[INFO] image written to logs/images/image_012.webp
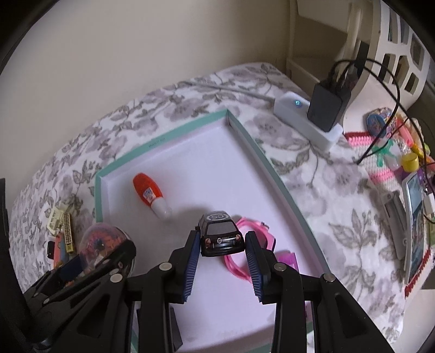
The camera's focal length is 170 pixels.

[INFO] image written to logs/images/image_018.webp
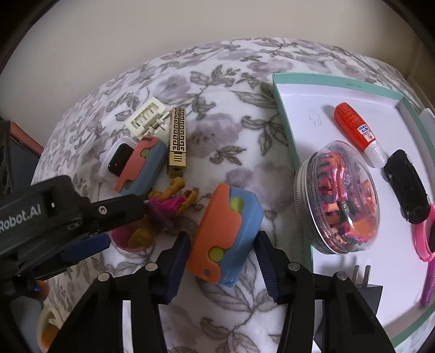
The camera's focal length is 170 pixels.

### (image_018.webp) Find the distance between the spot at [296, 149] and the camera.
The camera sees the spot at [296, 149] at a depth of 10.8 cm.

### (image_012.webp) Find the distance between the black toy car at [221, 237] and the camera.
The black toy car at [221, 237] sits 11.2 cm from the camera.

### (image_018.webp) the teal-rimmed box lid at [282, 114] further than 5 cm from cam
Yep

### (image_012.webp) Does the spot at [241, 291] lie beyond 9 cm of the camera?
Yep

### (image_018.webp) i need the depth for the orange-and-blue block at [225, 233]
The orange-and-blue block at [225, 233] sits 11.0 cm from the camera.

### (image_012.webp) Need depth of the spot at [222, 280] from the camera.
The z-distance from the camera to the spot at [222, 280] is 16.2 cm.

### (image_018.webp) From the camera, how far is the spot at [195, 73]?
The z-distance from the camera to the spot at [195, 73] is 22.1 cm.

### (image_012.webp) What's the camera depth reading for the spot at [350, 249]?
By my estimate, the spot at [350, 249] is 15.3 cm from the camera.

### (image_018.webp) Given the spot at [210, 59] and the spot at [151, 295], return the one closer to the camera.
Measured from the camera, the closer of the spot at [210, 59] and the spot at [151, 295] is the spot at [151, 295].

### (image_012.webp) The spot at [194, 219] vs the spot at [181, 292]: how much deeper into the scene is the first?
The offset in depth of the spot at [194, 219] relative to the spot at [181, 292] is 12.9 cm.

